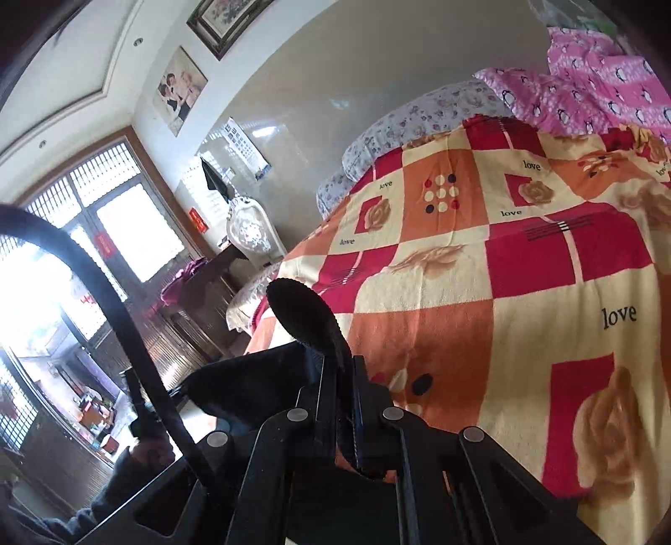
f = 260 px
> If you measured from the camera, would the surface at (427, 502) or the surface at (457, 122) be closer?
surface at (427, 502)
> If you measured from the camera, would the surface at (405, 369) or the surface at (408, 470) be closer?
surface at (408, 470)
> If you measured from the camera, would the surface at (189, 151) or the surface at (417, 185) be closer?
surface at (417, 185)
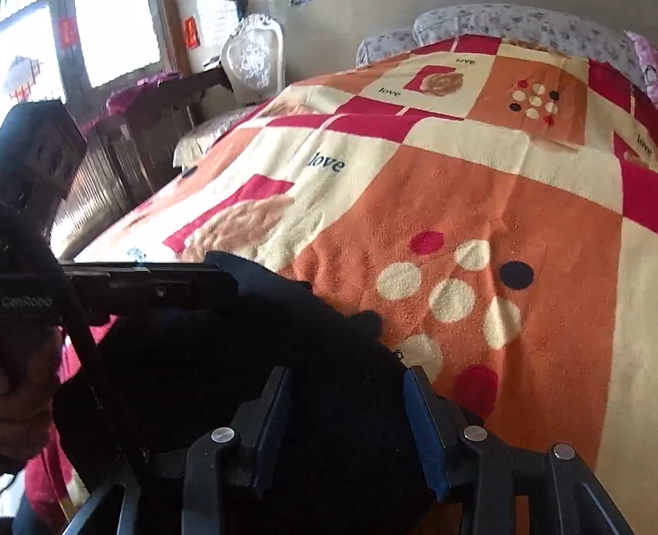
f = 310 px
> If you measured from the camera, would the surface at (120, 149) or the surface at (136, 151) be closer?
surface at (136, 151)
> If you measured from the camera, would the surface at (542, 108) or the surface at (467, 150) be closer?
surface at (467, 150)
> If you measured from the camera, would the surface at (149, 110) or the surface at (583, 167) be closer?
surface at (583, 167)
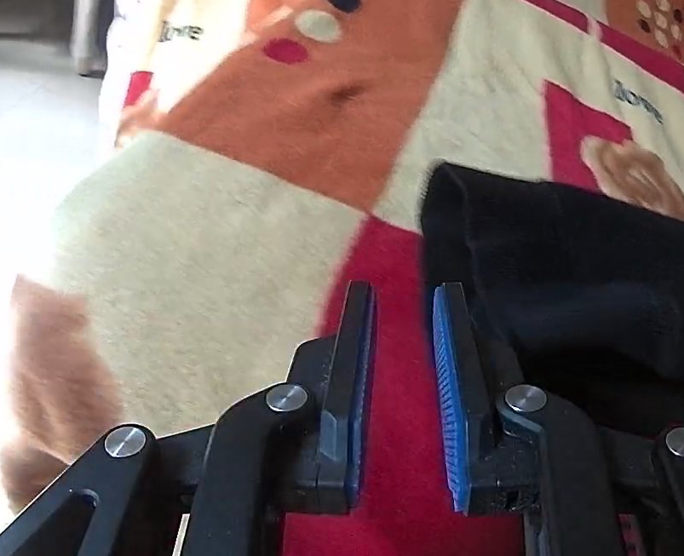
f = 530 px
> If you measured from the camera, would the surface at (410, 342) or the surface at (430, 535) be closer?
surface at (430, 535)
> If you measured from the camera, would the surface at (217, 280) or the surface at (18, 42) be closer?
surface at (217, 280)
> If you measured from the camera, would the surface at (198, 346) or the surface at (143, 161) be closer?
surface at (198, 346)
